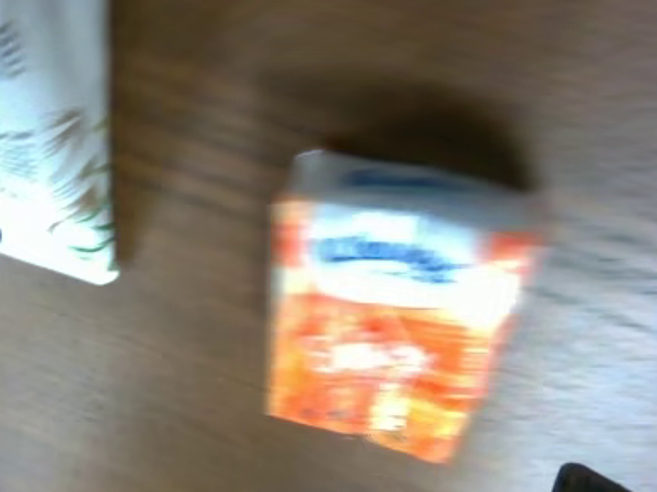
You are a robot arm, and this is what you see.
the orange pack, width
A. 2.0 inches B. 1.1 inches C. 0.3 inches D. 0.6 inches
A. 2.0 inches
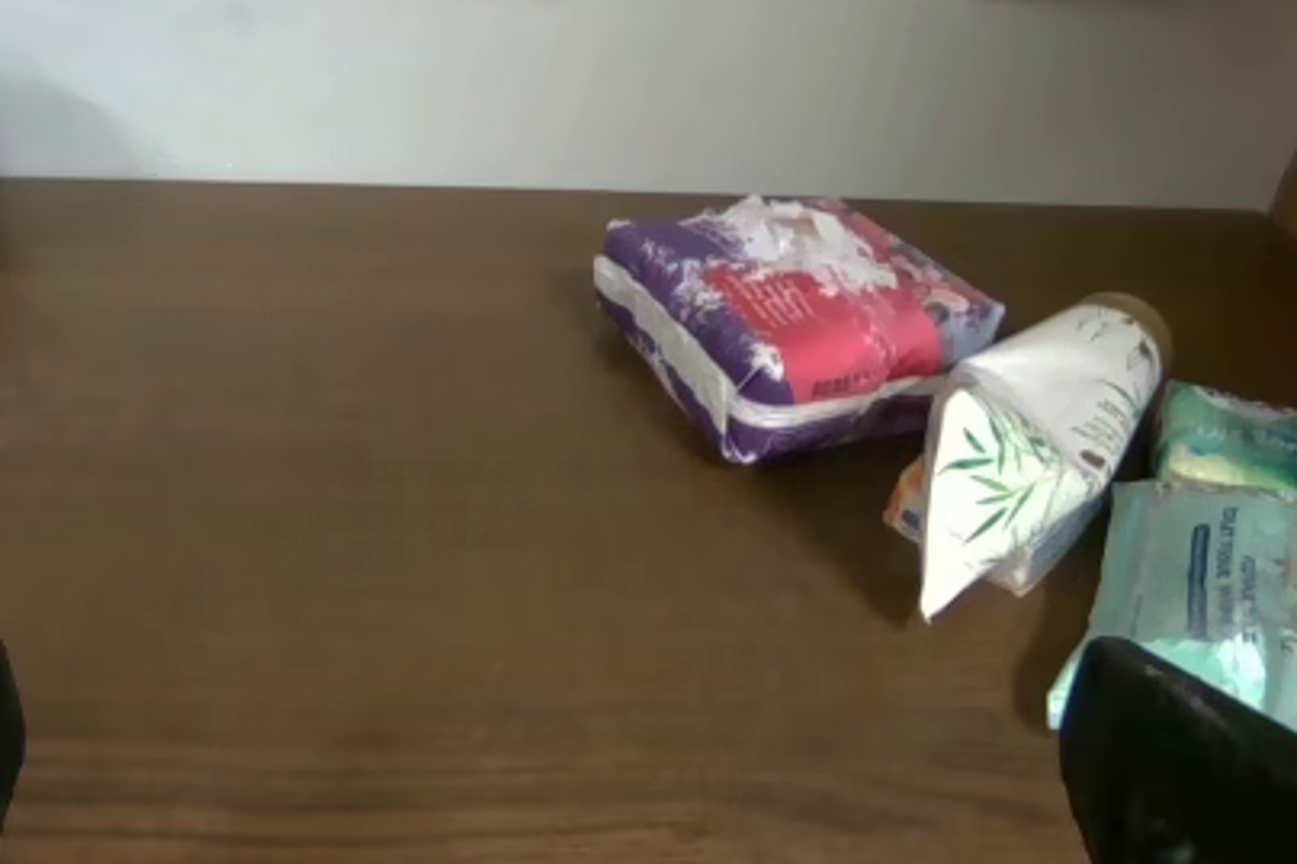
the packet located at (791, 316), width
A. 9.3 inches B. 5.3 inches
B. 5.3 inches
